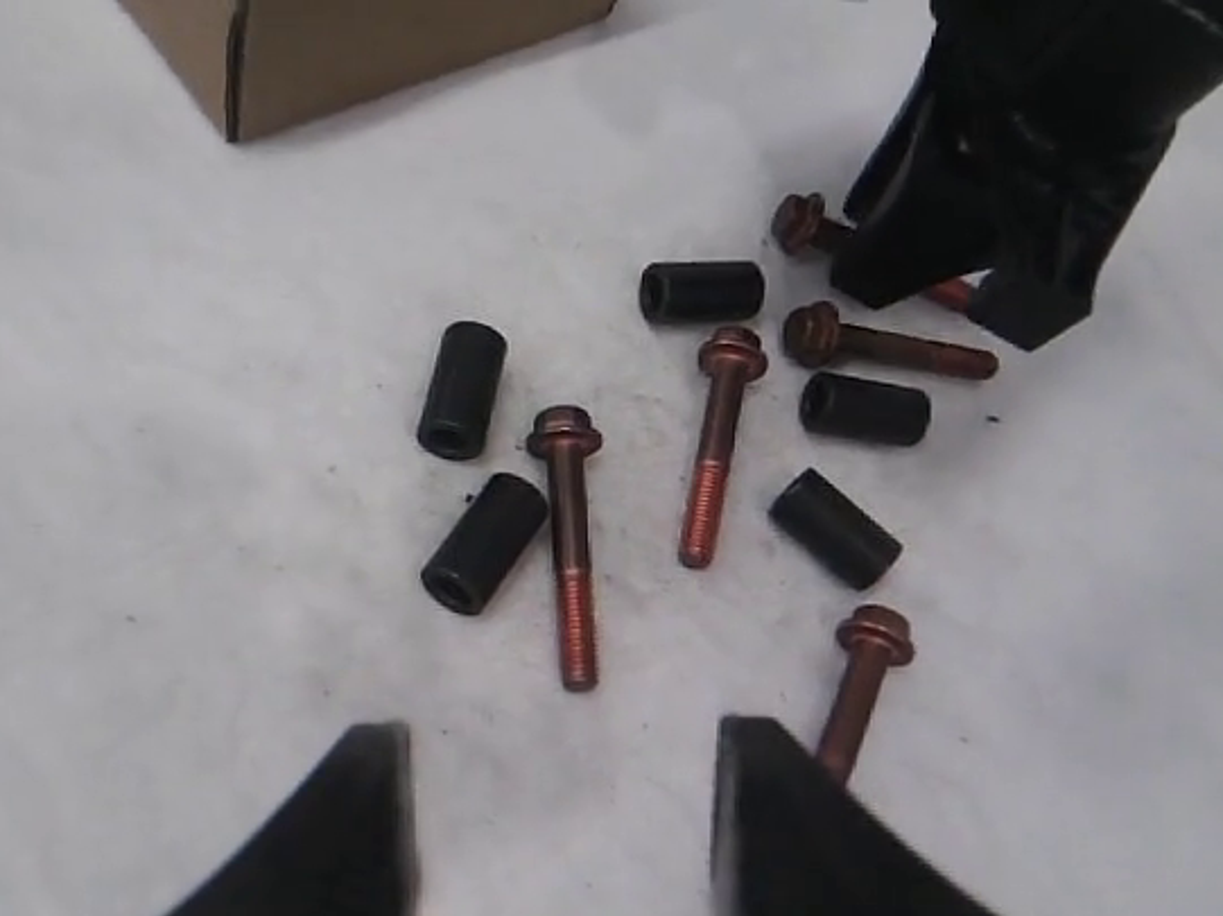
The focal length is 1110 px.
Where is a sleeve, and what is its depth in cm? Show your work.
Pixel: (484, 541)
Opposite edges: (441, 604), (528, 483)
Apparent size = √((528 − 441)² + (604 − 483)²) = 149 px
Physical size ≈ 3.7 cm
Distance = focal length × physical size ÷ apparent size = 1110 × 3.7 ÷ 149 = 27.6 cm
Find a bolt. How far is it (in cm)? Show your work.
Pixel: (568, 543)
Opposite edges: (564, 405), (564, 686)
Apparent size = 686 − 405 = 281 px
Physical size ≈ 7.2 cm
Distance = focal length × physical size ÷ apparent size = 1110 × 7.2 ÷ 281 = 28.4 cm
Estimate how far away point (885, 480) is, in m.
0.324
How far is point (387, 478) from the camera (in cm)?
27.8
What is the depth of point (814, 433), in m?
0.324
